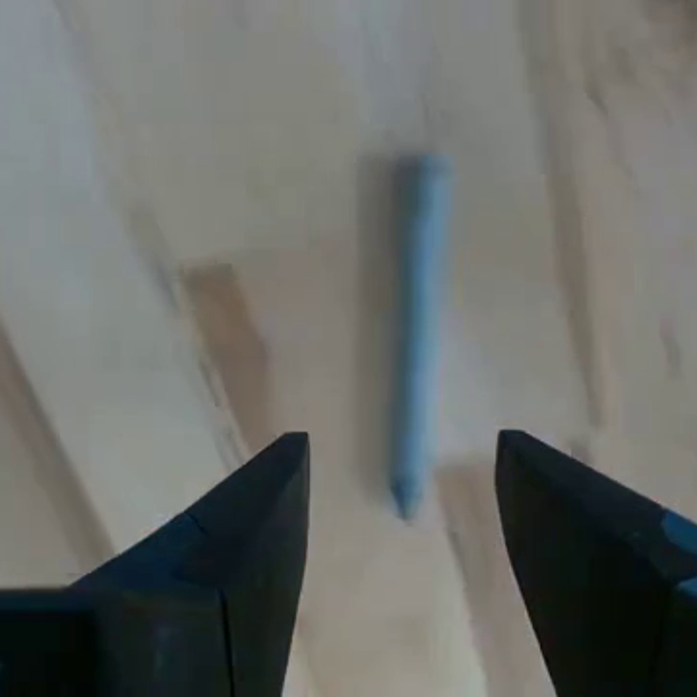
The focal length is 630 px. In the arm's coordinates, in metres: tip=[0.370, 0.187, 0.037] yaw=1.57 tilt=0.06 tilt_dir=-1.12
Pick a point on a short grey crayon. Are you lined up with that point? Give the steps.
Short grey crayon: at (415, 299)
Spot straight below the gripper: (406, 364)
Error right in the picture ≈ 0.001 m
Error up in the picture ≈ 0.016 m
Picture right, in the arm's axes = (cos(yaw), sin(yaw)) = (cos(1.57), sin(1.57)) = (0.001, 1.000)
Picture up, in the arm's axes = (-sin(yaw), cos(yaw)) = (-1.000, 0.001)
Move = error right × picture right + error up × picture up = 0.001 × (0.001, 1.000) + 0.016 × (-1.000, 0.001) = (-0.016, 0.001) m
Goal = tip + move = (0.370, 0.187) + (-0.016, 0.001) = (0.354, 0.188) m
Distance to move = √((-0.016)² + 0.001²) = 0.016 m
Lined up (within 0.02 m)? 0.016 < 0.02, so yes
